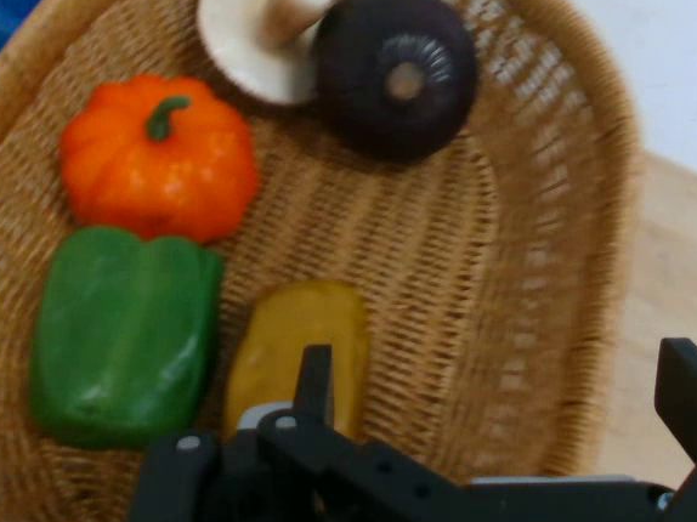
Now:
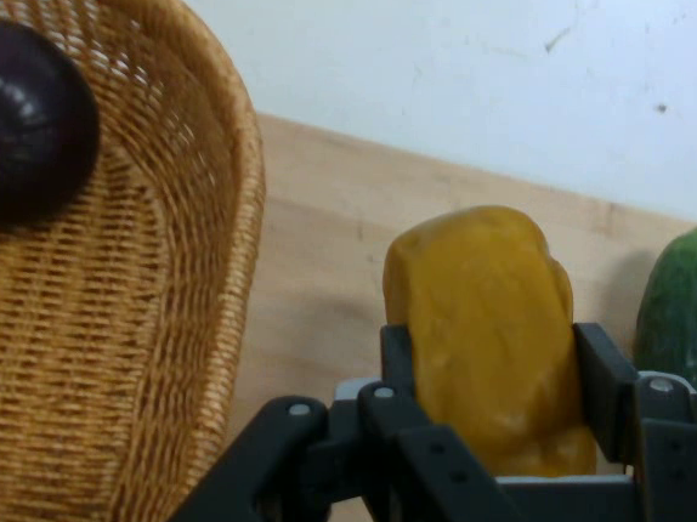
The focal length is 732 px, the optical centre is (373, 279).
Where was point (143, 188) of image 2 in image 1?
[480, 155]
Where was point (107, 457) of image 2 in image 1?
[446, 362]
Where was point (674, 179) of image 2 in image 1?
out of view
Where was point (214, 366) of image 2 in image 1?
[612, 292]
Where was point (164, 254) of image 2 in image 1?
[494, 212]
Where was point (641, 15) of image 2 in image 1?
out of view
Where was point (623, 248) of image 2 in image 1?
out of view
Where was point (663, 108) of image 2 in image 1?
out of view
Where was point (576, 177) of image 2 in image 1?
out of view
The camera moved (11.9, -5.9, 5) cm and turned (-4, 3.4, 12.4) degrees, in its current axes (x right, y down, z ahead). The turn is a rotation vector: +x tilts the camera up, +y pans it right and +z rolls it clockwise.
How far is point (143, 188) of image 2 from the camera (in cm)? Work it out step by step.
Match in image 1: (480, 155)
Lens distortion: small
Without the rotation = (480, 155) rotated by (4, -3.4, -12.4) degrees = (403, 87)
Disparity in x = 403 - 143 = 260 px
Pixels from centre = 403 - 373 = 30 px
Depth = (focal length · move right - pixels from centre · move ahead) / disparity = (732 · 11.9 - 30 · 5) / 260 = (8710.8 - 150) / 260 = 8560.8 / 260 = 32.9 cm
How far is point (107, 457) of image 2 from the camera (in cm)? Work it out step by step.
Match in image 1: (446, 362)
Lens distortion: small
Without the rotation = (446, 362) rotated by (4, -3.4, -12.4) degrees = (413, 298)
Disparity in x = 413 - 107 = 306 px
Pixels from centre = 413 - 373 = 40 px
Depth = (focal length · move right - pixels from centre · move ahead) / disparity = (732 · 11.9 - 40 · 5) / 306 = (8710.8 - 200) / 306 = 8510.8 / 306 = 27.8 cm
